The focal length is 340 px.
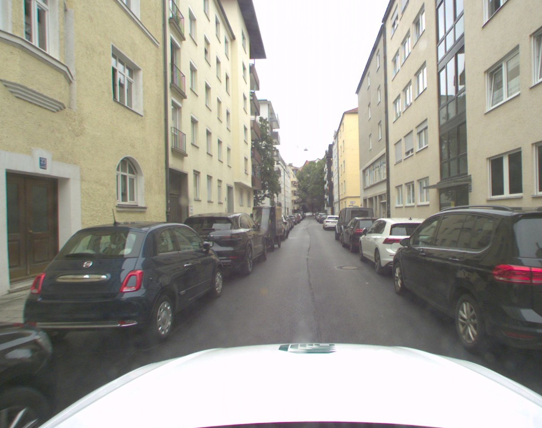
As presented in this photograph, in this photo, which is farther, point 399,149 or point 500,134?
point 399,149

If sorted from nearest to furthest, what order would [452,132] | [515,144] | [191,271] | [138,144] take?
1. [191,271]
2. [515,144]
3. [138,144]
4. [452,132]

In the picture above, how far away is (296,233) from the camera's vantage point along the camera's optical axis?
28.1m

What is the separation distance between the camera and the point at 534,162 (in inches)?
321

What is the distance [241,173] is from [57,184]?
1984cm

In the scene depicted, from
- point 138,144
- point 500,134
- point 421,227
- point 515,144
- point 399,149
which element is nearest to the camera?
point 421,227

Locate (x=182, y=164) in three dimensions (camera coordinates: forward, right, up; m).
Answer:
(16.36, -4.02, 2.26)

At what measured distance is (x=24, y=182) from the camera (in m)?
7.94

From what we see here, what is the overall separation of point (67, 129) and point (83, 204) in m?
1.86

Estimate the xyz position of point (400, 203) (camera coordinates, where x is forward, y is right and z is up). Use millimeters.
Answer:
(20864, 8263, 656)

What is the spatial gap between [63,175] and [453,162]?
14074mm

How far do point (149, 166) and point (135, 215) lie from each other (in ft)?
6.99

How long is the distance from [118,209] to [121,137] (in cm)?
231

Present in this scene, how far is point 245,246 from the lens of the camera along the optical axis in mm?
8713

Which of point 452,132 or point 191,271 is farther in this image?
point 452,132

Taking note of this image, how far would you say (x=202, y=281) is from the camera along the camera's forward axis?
571cm

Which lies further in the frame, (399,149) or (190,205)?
(399,149)

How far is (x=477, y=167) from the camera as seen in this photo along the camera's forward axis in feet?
36.0

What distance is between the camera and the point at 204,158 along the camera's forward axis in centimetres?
1990

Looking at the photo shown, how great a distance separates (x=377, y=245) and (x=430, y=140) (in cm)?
909

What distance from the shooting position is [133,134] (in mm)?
12030

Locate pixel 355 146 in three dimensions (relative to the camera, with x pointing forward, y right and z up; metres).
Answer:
(50.83, 13.01, 10.08)

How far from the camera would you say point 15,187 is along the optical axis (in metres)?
7.67
